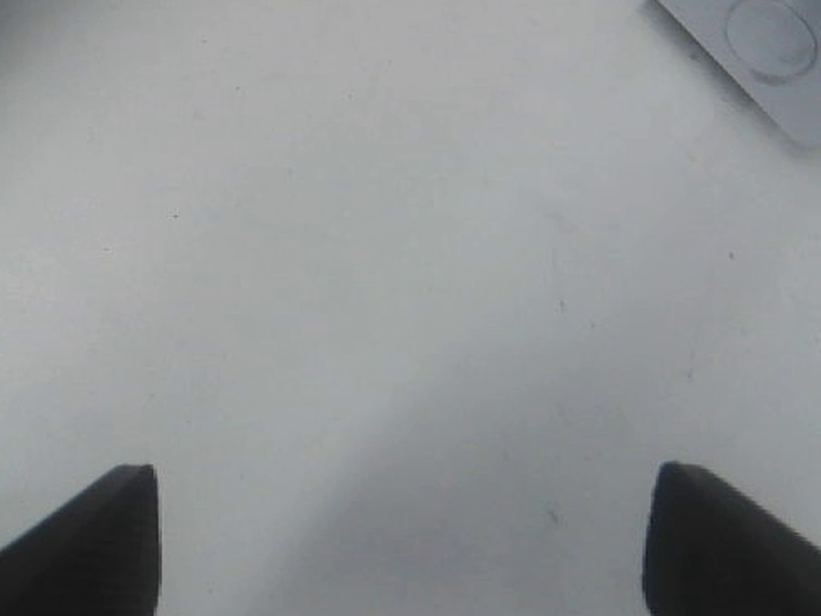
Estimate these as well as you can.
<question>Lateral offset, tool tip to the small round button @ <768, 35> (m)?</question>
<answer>right by 0.135</answer>
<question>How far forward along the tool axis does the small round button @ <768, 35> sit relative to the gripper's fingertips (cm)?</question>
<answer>21.6</answer>
